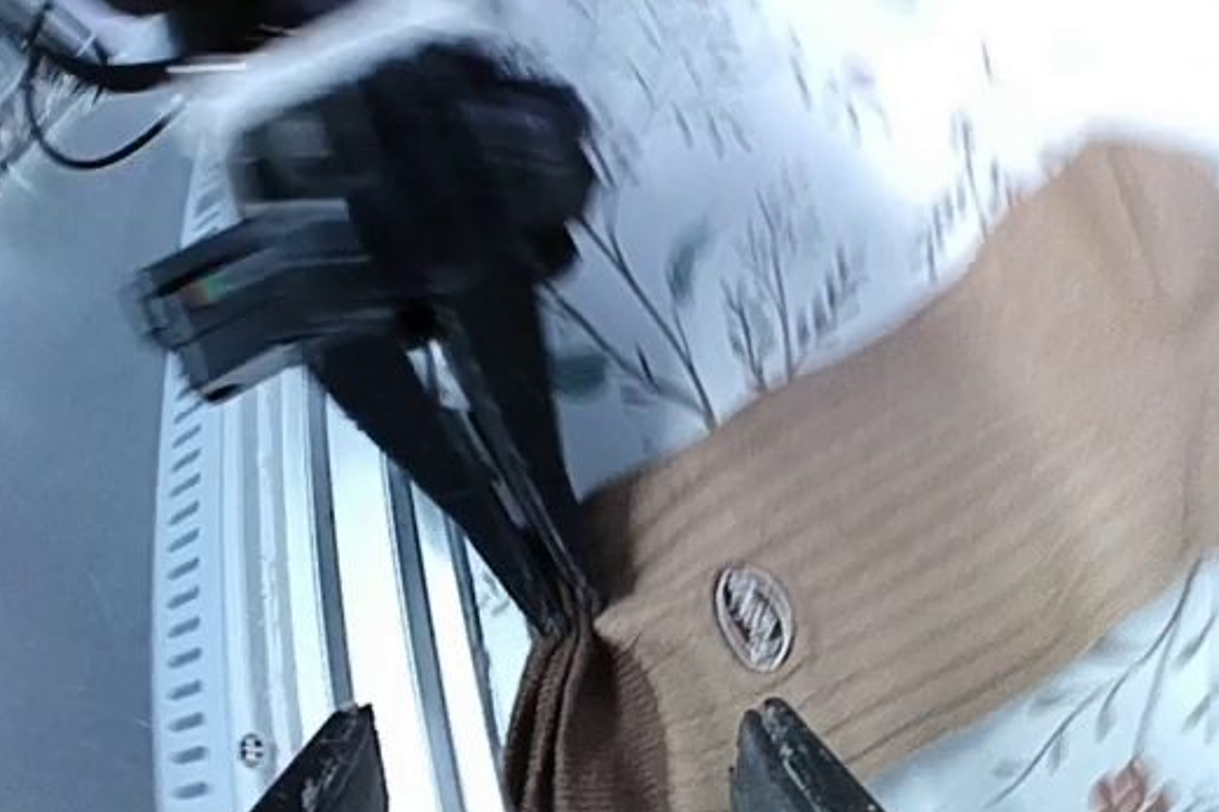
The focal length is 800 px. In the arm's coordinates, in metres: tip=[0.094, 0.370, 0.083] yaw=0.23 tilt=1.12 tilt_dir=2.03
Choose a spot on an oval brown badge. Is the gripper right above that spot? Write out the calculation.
Oval brown badge: at (756, 616)
Where the gripper would land: (708, 765)
Gap right in the image ≈ 0.013 m
Gap up in the image ≈ 0.030 m
Image right, in the arm's axes = (cos(yaw), sin(yaw)) = (cos(0.23), sin(0.23)) = (0.974, 0.228)
Image up, in the arm's axes = (-sin(yaw), cos(yaw)) = (-0.228, 0.974)
Move = gap right × image right + gap up × image up = 0.013 × (0.974, 0.228) + 0.030 × (-0.228, 0.974) = (0.006, 0.032) m
Target = tip + move = (0.094, 0.370) + (0.006, 0.032) = (0.100, 0.402) m
Distance to move = √(0.006² + 0.032²) = 0.033 m
Lined up (within 0.02 m)? 0.033 ≥ 0.02, so no
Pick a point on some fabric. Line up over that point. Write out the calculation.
Fabric: at (948, 506)
Where the gripper would land: (708, 765)
Gap right in the image ≈ 0.057 m
Gap up in the image ≈ 0.043 m
Image right, in the arm's axes = (cos(yaw), sin(yaw)) = (cos(0.23), sin(0.23)) = (0.974, 0.228)
Image up, in the arm's axes = (-sin(yaw), cos(yaw)) = (-0.228, 0.974)
Move = gap right × image right + gap up × image up = 0.057 × (0.974, 0.228) + 0.043 × (-0.228, 0.974) = (0.046, 0.055) m
Target = tip + move = (0.094, 0.370) + (0.046, 0.055) = (0.140, 0.425) m
Distance to move = √(0.046² + 0.055²) = 0.072 m
Lined up to begin with (within 0.02 m)? 0.072 ≥ 0.02, so no
